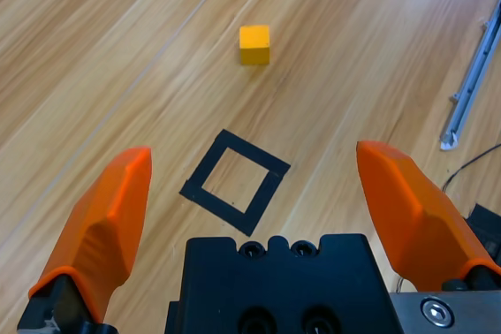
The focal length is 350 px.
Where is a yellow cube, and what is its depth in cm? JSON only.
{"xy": [254, 45], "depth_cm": 46.9}
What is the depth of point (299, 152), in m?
0.440
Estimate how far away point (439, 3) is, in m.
0.516
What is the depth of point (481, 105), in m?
0.442
